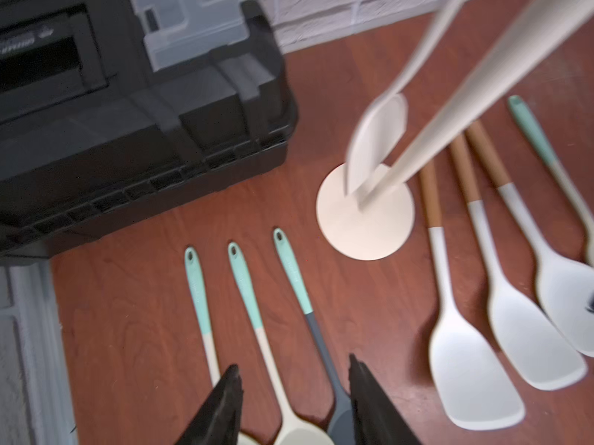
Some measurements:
fingertips → the teal handle located at [287, 257] (centimeters): 25.2
lateral correction for the black toolbox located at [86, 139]: left
the black toolbox depth (centimeters): 19.8
the black toolbox offset above or below gripper aim (wrist camera) (centimeters; use signs: + is up): +5.8
